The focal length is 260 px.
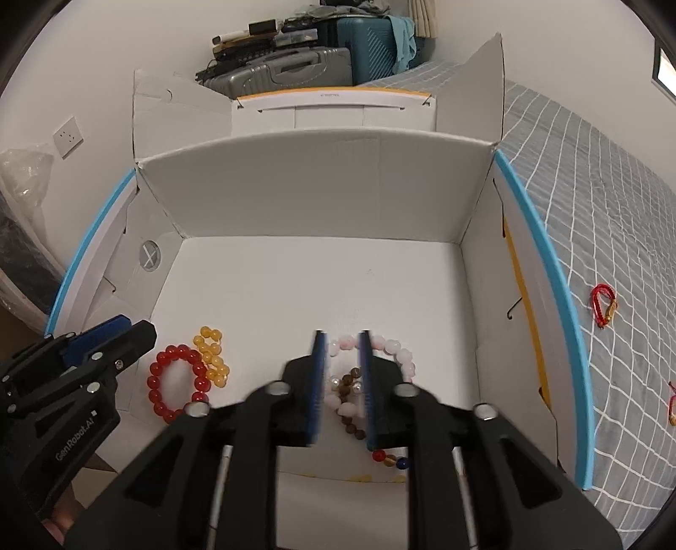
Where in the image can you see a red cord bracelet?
(604, 307)

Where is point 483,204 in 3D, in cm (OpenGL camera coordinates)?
(11.5, 6.0, -19.1)

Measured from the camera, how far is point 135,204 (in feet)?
0.62

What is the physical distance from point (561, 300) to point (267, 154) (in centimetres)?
21.9

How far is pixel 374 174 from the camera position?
0.20 m

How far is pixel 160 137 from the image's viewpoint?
0.21 metres

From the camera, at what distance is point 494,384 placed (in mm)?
154

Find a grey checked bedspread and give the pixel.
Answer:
[592,212]

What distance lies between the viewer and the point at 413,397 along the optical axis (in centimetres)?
7.0

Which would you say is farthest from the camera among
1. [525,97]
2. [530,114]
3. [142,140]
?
[525,97]

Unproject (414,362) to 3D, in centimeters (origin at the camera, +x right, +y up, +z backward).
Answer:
(5.4, -6.8, -19.2)

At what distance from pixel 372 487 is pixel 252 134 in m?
0.28

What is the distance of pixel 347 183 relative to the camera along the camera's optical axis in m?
0.21

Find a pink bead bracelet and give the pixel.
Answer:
(397, 351)

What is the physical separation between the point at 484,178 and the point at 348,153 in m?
0.11

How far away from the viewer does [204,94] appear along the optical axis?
0.27 meters

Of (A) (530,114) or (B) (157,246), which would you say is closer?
(B) (157,246)

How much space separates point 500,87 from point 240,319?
30.2cm

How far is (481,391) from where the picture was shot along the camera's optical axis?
17.2 centimetres

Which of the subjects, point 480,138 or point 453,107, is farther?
point 453,107

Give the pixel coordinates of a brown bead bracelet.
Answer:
(351, 381)
